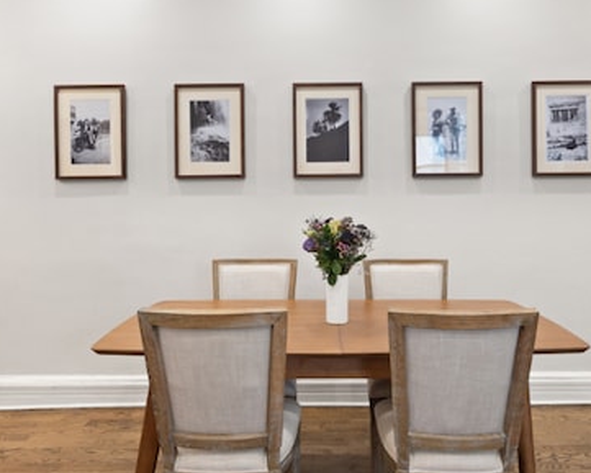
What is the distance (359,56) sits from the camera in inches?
148

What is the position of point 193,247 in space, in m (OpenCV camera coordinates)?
(-0.64, 0.08, 3.86)

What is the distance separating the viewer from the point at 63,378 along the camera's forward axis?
3882mm

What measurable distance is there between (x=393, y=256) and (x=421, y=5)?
1.59 metres

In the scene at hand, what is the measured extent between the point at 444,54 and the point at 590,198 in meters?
1.30

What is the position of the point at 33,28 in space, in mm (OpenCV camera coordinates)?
(-1645, -1312, 3906)

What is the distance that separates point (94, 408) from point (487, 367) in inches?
113

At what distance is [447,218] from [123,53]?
7.59 ft

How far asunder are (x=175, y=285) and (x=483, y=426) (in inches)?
97.3

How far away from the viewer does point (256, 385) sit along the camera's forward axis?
1830 mm

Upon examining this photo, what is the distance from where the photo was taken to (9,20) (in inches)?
154

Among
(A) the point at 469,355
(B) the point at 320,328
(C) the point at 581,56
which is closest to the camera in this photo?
(A) the point at 469,355

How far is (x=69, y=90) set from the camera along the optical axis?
153 inches

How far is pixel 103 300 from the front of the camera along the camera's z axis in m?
3.90

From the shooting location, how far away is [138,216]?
388 cm

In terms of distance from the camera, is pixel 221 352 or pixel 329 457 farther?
pixel 329 457

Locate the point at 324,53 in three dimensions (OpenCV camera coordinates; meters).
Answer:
(0.19, -1.16, 3.78)

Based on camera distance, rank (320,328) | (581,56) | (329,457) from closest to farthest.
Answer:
(320,328) < (329,457) < (581,56)

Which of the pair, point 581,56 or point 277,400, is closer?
point 277,400

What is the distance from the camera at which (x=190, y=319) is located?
1.77 metres

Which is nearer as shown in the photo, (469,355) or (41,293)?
(469,355)

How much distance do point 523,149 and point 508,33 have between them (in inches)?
29.0

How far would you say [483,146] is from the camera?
3.71 m
